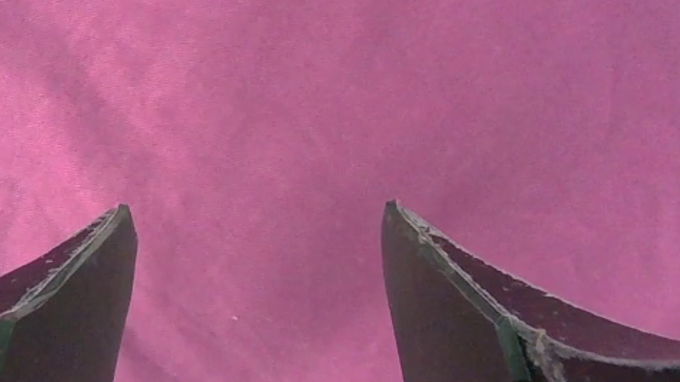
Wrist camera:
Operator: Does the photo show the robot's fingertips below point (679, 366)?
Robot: No.
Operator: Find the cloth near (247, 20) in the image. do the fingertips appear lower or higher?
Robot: Lower.
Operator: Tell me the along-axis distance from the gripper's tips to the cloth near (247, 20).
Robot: Approximately 11.3 cm.
